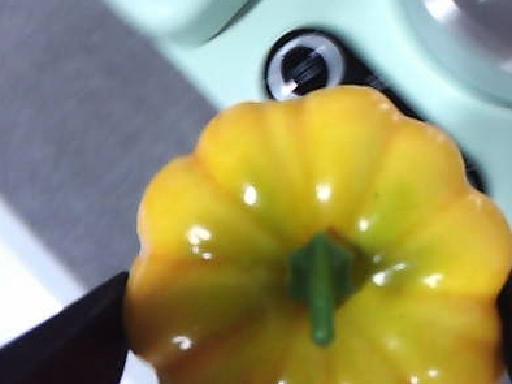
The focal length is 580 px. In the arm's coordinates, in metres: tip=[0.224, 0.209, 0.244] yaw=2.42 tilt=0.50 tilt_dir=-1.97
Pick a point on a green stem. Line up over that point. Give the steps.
Green stem: pixel (322, 285)
Going straight down, the gripper lands at: (317, 289)
Error right in the image ≈ 0.005 m
Error up in the image ≈ 0.004 m
Image right, in the arm's axes = (cos(yaw), sin(yaw)) = (cos(2.42), sin(2.42)) = (-0.751, 0.661)
Image up, in the arm's axes = (-sin(yaw), cos(yaw)) = (-0.661, -0.751)
Move = error right × image right + error up × image up = 0.005 × (-0.751, 0.661) + 0.004 × (-0.661, -0.751) = (-0.006, 0.000) m
Goal = tip + move = (0.224, 0.209) + (-0.006, 0.000) = (0.218, 0.209) m
Length of the move = √((-0.006)² + 0.000²) = 0.006 m
Lined up before the move (within 0.02 m)? 0.006 < 0.02, so yes
